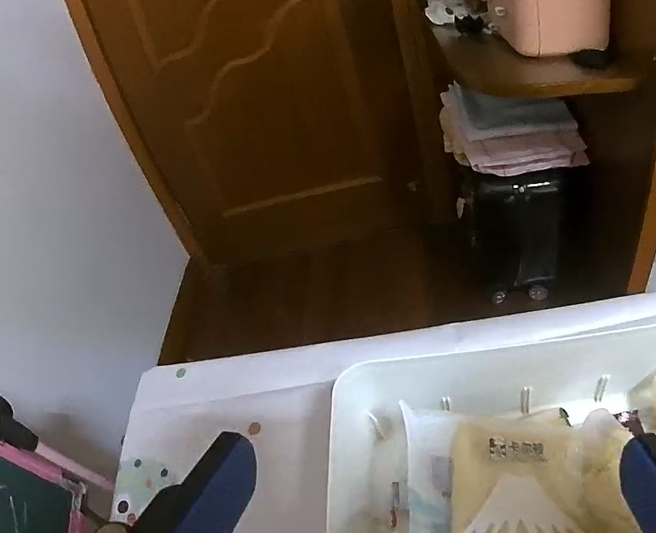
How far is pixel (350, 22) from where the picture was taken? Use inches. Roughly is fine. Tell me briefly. Looking through the camera, pixel (350, 22) is about 44in away.
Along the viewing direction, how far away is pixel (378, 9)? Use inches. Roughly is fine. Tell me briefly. Seen from the camera, pixel (378, 9) lies at a depth of 43in.
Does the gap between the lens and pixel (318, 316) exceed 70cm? yes
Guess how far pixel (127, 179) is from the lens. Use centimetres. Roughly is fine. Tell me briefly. Pixel (127, 179) sits 134cm from the camera.
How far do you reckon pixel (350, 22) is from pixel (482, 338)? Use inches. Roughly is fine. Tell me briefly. From pixel (350, 22) to pixel (482, 338) it is 40in.
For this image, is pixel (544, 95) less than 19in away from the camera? no
